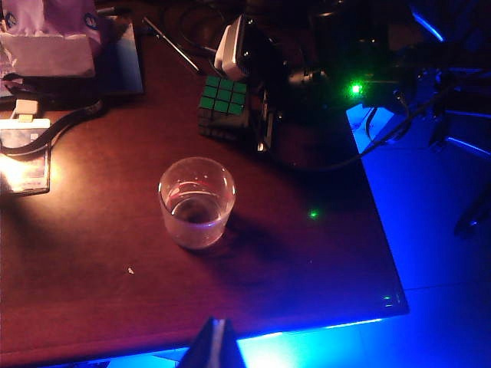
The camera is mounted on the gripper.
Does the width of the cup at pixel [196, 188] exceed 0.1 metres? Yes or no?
no
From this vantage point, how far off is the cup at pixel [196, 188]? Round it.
43 centimetres
